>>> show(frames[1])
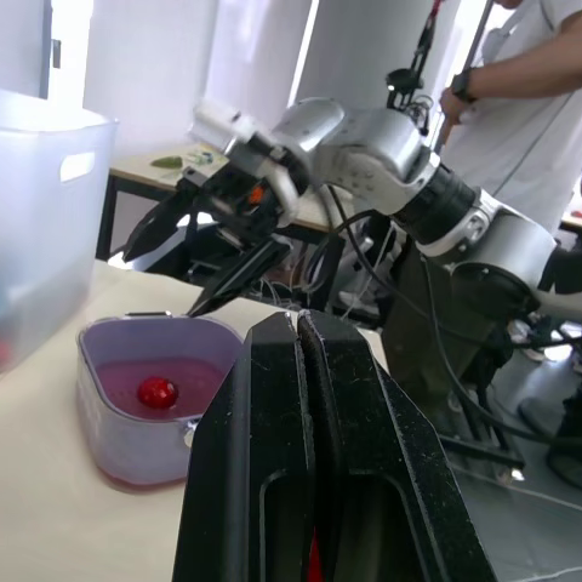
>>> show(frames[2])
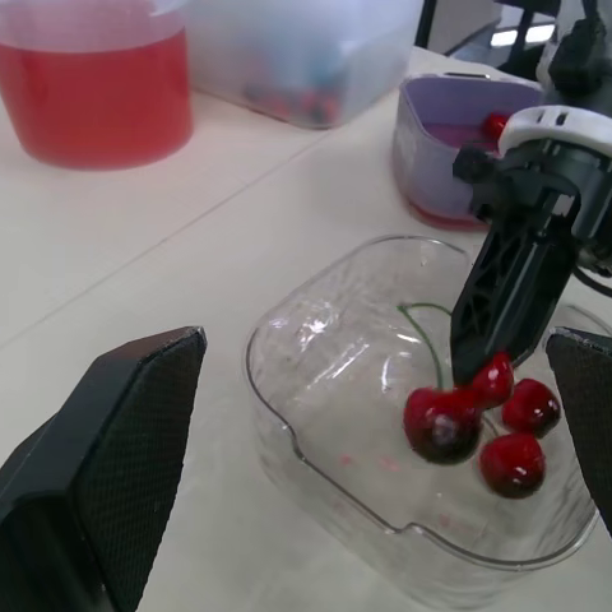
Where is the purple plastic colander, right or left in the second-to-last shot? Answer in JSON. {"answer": "left"}
